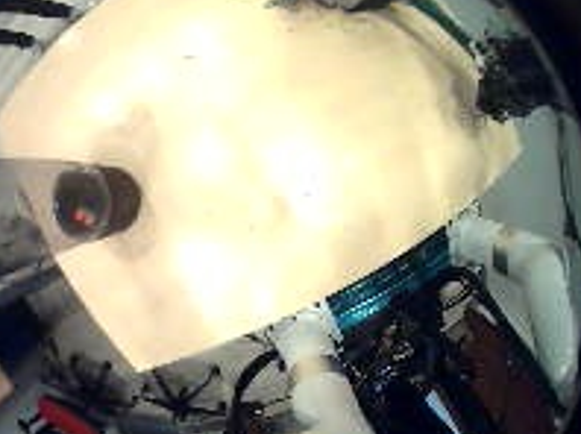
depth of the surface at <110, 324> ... 31.4 centimeters
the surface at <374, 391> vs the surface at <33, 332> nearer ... The surface at <374, 391>
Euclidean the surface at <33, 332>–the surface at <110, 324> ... 169.2 centimeters
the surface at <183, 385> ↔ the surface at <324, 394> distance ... 151.2 centimeters
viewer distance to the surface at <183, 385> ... 113.4 centimeters
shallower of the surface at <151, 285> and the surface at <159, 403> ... The surface at <151, 285>
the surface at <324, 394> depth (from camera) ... 24.7 centimeters
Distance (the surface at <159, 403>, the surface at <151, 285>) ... 140.4 centimeters
